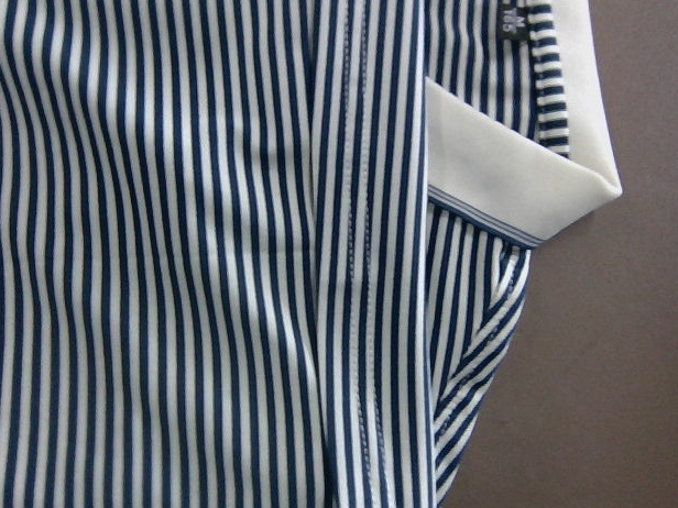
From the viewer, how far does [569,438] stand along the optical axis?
203mm

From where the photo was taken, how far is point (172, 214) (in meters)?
0.182

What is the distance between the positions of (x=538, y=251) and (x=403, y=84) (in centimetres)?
8.6

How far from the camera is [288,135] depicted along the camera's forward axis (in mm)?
188

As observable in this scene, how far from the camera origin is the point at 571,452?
203mm

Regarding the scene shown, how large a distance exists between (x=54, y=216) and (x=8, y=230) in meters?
0.016

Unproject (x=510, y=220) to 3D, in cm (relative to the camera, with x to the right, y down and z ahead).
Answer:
(6.5, -1.3, 19.4)

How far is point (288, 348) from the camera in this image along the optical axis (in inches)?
7.19

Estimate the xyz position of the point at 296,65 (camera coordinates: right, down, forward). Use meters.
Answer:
(-0.016, -0.070, 0.189)

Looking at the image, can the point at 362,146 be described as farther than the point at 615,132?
No

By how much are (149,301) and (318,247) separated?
0.064 m

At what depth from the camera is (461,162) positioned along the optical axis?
0.642 feet

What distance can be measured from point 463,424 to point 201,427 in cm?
9.8

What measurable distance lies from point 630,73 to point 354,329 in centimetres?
15.9

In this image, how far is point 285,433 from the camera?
183 millimetres

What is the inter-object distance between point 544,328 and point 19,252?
199 mm

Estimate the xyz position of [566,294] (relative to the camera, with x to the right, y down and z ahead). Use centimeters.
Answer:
(9.2, 1.6, 20.6)

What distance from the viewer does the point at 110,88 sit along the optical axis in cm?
18.1

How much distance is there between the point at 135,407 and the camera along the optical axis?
0.590 feet
